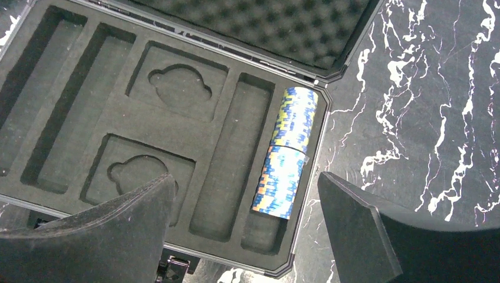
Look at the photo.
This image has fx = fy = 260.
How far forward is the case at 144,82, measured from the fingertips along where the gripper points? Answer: 14.3 centimeters
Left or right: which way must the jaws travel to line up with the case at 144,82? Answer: left
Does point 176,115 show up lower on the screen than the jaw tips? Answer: no
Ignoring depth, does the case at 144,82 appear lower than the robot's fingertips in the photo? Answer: no
